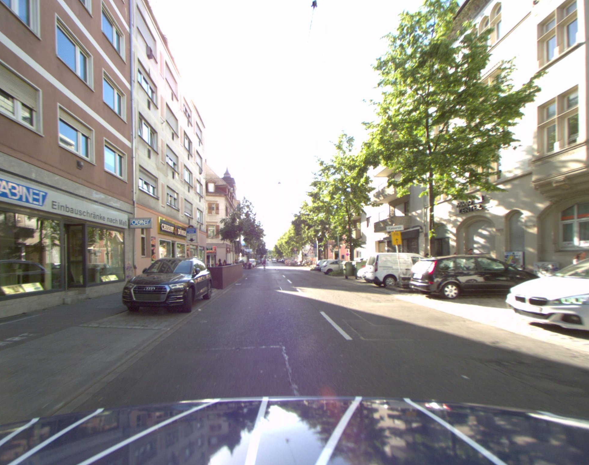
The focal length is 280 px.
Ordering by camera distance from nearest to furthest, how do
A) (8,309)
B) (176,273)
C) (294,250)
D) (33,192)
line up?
(8,309), (33,192), (176,273), (294,250)

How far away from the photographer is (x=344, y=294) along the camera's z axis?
13.1m

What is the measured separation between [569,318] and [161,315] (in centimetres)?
952

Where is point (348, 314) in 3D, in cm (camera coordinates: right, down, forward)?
(152, 244, 809)

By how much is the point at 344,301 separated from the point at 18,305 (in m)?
10.2

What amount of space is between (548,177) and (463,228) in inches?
257

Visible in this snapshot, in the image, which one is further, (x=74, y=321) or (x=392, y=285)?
(x=392, y=285)

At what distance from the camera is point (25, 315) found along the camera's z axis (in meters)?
6.61

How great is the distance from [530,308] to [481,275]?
14.6 ft

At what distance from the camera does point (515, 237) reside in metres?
15.4

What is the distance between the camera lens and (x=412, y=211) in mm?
25212

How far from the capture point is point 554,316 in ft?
18.9

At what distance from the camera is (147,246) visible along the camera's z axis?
1488cm

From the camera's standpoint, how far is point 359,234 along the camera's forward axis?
37650 millimetres

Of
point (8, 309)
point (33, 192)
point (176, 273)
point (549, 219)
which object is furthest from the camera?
point (549, 219)

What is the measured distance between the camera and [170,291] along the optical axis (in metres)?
7.14

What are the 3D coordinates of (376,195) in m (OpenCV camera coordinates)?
(8.01, -3.64, 29.28)

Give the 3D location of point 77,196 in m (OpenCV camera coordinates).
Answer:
(-7.68, -1.28, 9.08)

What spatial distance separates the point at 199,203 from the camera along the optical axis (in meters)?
27.1

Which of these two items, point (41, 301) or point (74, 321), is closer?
point (74, 321)

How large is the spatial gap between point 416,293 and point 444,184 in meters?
8.02

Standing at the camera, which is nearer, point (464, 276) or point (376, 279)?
point (464, 276)

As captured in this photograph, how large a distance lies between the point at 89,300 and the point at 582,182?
19.2 metres
